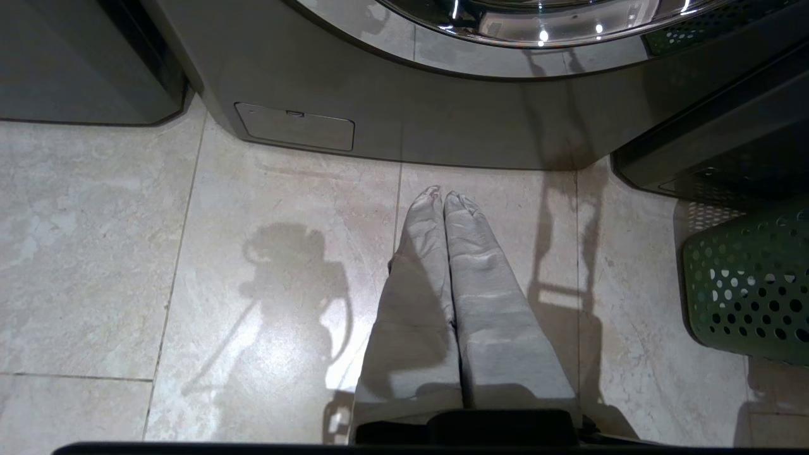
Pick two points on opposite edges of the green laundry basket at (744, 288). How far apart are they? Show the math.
Real size ≈ 21.7 cm
Edge pixels: (744, 216), (744, 354)
Size in the image = 354 − 216 = 138 px
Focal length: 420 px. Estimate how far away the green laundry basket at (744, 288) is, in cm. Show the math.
Depth = focal length × real size / size in the image = 420 × 21.7 / 138 = 66.0 cm
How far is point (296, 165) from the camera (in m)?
0.700
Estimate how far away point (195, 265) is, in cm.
64.5
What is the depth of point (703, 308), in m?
0.706
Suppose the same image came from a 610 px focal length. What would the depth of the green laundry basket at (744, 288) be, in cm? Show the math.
Depth = focal length × real size / size in the image = 610 × 21.7 / 138 = 95.9 cm
